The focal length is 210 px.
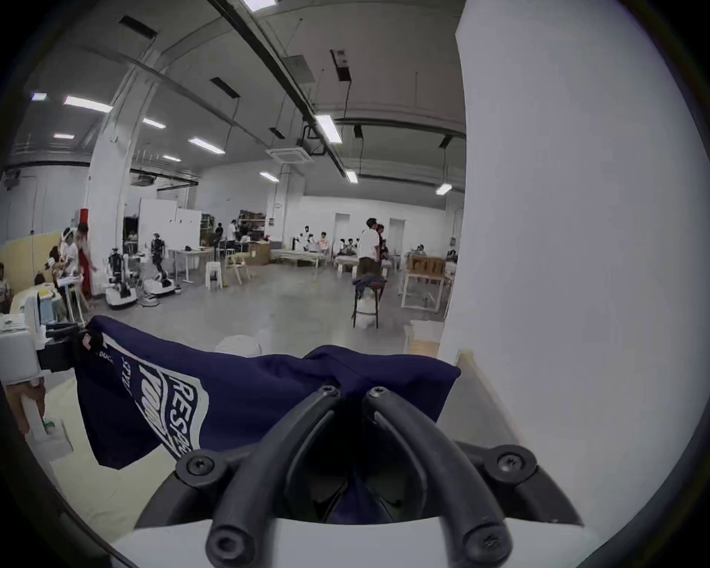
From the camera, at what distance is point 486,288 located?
2.418 feet

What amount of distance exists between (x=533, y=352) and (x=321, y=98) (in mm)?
6243

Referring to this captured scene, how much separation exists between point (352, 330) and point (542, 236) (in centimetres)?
268.7

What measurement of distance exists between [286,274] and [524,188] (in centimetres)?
602.0

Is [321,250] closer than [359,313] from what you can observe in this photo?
No

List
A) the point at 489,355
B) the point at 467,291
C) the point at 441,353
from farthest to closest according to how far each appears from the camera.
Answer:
1. the point at 441,353
2. the point at 467,291
3. the point at 489,355

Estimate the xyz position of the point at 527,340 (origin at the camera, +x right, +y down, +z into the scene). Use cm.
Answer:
(45.9, 15.2, 43.7)

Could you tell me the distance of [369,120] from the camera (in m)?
3.371

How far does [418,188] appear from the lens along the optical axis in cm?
688.6

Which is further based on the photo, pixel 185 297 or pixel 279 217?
pixel 279 217

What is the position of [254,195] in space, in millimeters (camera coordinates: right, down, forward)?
(-3807, -3340, 7137)

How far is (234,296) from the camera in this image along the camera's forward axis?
3648mm

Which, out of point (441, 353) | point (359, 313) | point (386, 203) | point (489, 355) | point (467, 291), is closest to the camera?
point (489, 355)

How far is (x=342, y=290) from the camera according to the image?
16.260 feet

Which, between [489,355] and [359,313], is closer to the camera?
[489,355]

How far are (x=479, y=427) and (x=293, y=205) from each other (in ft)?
25.794

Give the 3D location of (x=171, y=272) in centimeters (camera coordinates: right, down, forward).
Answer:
(-420.9, -26.4, 376.3)

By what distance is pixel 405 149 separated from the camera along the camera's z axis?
21.461 feet

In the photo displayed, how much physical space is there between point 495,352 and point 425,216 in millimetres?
6958

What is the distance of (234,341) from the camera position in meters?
1.360

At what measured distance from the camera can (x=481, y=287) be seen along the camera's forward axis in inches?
30.93

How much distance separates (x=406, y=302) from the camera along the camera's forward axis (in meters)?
4.332

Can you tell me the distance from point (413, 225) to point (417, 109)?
3724 mm
